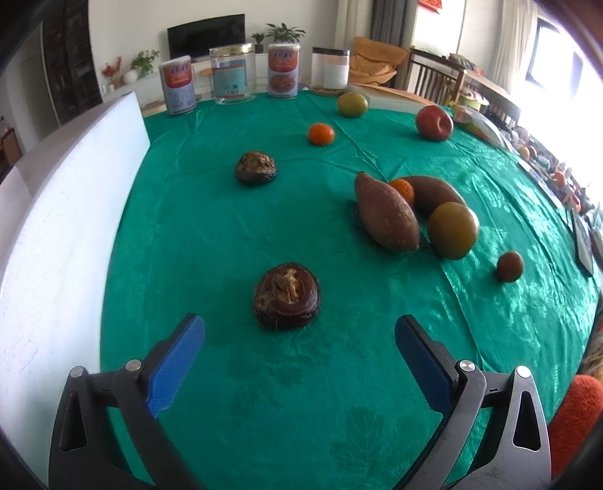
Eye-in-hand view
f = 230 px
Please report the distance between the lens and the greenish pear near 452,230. That's 15.4 cm.
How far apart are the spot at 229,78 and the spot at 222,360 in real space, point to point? I get 45.3 cm.
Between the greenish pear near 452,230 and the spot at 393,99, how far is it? That's roughly 40.0 cm.
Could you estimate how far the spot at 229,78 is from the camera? Its depth is about 34.0 cm.
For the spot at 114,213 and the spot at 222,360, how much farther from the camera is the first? The spot at 114,213 is farther by 5.2 cm.
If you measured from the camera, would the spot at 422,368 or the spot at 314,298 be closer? Going with the spot at 422,368.
